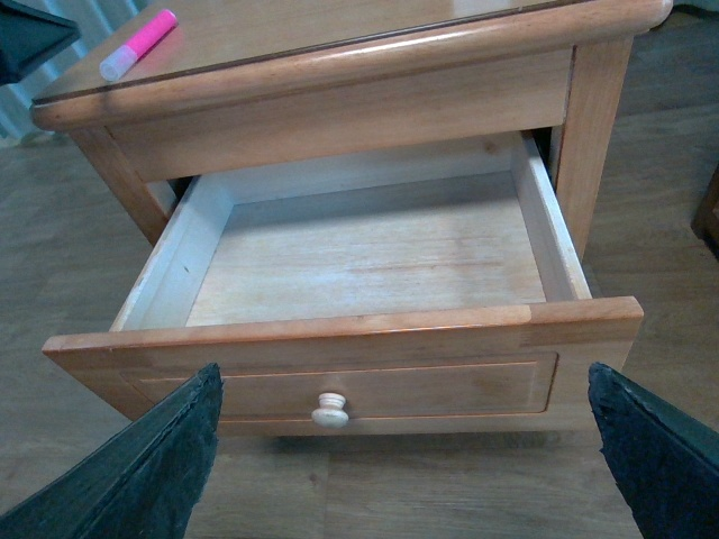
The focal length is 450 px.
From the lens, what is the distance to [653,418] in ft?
0.257

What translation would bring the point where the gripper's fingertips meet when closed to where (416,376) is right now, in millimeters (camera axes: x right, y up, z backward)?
(27, -42, -184)

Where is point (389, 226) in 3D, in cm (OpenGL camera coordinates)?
(3.0, 5.2, -47.6)

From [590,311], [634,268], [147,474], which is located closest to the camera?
[147,474]

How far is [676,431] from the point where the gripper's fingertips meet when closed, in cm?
5.2

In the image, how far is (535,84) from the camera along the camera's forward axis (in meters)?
0.322

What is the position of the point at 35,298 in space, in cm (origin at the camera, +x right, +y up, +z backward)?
(-74.6, -5.3, -101.6)

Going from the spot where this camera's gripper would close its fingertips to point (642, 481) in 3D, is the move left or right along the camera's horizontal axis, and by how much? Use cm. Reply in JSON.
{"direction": "right", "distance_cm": 4.4}

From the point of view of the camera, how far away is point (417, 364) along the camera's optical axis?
0.895 ft

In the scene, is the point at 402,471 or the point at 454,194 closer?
the point at 454,194

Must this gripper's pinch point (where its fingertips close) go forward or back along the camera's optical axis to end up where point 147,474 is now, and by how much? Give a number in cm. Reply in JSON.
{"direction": "back", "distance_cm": 2.8}

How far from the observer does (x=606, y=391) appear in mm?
92

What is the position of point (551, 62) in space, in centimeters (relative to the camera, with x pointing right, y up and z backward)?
(13.3, 14.9, -30.9)

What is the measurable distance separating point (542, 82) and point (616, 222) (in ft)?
1.949

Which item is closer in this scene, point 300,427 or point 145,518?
point 145,518

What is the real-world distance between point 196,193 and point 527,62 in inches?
13.27

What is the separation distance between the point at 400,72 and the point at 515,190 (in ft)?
0.690

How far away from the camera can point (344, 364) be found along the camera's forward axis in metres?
0.279

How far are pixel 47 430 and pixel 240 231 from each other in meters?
0.564

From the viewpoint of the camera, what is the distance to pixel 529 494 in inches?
21.51

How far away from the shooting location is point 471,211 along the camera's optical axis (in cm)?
46.2

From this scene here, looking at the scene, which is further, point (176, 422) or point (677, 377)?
point (677, 377)

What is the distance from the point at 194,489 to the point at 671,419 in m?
0.090

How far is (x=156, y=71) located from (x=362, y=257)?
0.785 feet

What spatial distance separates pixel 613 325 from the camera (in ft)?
0.763

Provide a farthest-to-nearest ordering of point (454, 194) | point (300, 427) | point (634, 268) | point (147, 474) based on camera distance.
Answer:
1. point (634, 268)
2. point (454, 194)
3. point (300, 427)
4. point (147, 474)

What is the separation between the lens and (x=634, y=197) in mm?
844
